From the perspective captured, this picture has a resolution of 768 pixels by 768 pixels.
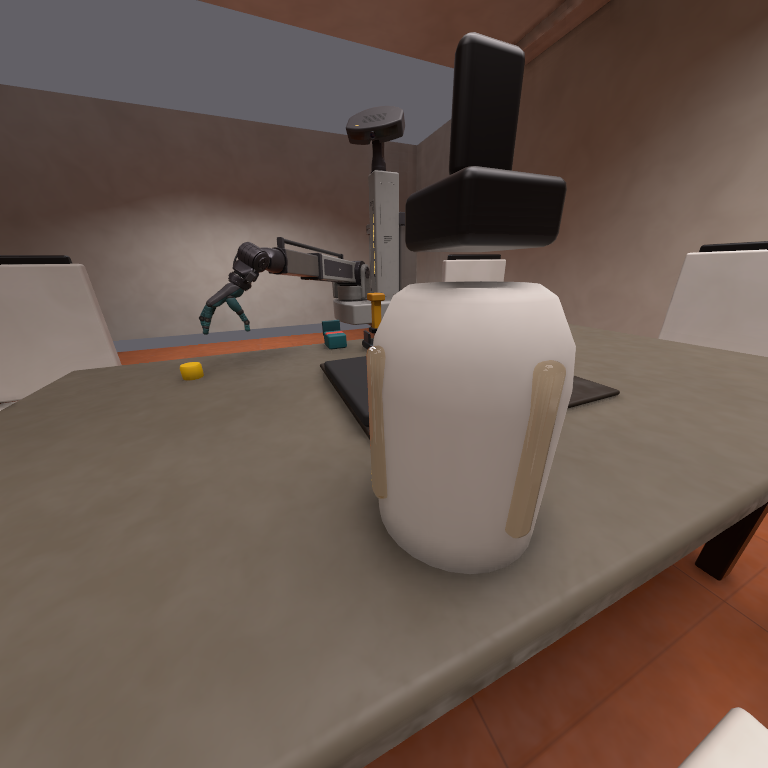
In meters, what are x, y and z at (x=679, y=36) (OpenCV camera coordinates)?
(2.231, -2.624, 2.182)

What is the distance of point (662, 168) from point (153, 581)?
12.580 feet

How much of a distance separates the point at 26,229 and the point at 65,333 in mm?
4797

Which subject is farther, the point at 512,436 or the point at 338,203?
the point at 338,203

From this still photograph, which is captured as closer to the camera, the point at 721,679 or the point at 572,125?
the point at 721,679

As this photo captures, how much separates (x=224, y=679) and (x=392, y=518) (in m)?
0.179

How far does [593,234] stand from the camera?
2.943 m

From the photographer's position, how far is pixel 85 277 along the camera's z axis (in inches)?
50.61

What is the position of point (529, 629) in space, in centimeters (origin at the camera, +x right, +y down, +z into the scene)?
(12.5, 21.0, 24.7)

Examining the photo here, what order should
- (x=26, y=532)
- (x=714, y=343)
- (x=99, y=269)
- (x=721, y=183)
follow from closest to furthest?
1. (x=26, y=532)
2. (x=714, y=343)
3. (x=721, y=183)
4. (x=99, y=269)

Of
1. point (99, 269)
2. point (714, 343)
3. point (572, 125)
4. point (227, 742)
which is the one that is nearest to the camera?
point (227, 742)

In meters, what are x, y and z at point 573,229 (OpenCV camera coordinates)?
(2.043, -1.665, 3.116)

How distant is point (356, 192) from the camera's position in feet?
17.727

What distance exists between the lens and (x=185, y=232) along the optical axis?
4654 millimetres

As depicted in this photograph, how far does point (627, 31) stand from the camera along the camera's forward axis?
2.452 meters

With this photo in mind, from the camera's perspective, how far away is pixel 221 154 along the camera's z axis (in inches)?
177.37

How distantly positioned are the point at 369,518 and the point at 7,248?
6.641 metres

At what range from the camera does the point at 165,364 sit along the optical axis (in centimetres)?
97.1

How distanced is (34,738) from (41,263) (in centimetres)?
176.0

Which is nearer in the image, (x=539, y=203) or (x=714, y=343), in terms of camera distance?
(x=539, y=203)

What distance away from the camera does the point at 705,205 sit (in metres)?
2.197

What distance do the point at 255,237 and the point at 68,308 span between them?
174.41 inches

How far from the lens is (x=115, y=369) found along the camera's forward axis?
93.1 cm
